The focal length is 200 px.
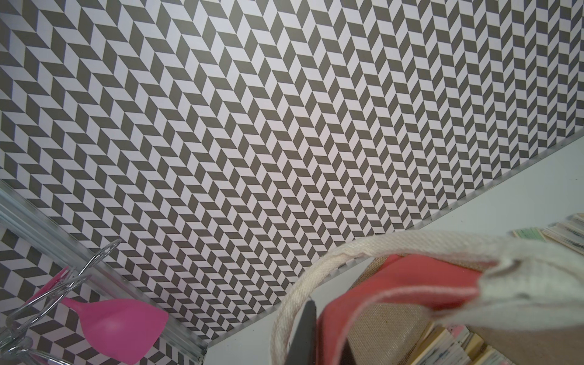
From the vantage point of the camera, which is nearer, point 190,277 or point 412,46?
point 412,46

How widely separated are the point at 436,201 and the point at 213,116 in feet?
1.697

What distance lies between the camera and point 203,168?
0.378 m

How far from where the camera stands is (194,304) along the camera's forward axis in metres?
0.484

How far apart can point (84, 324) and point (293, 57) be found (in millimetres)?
498

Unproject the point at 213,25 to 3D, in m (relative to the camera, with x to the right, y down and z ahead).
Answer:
(-0.139, -0.237, 0.307)

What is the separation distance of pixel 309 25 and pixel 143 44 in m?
0.252

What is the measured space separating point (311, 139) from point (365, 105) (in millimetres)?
118

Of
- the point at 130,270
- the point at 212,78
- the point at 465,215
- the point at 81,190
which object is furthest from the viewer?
the point at 465,215

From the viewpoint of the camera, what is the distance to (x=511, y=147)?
478 mm

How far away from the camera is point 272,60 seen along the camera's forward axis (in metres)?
0.336

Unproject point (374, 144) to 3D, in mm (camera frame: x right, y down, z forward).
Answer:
(141, -93, 420)

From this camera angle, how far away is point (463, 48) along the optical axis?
1.249 ft

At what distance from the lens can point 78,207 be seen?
1.199 feet

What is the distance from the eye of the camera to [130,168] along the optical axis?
35.7 cm

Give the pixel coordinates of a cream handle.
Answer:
(302, 285)

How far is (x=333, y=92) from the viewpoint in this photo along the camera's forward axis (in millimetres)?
370

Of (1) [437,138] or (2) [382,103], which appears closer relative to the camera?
(2) [382,103]
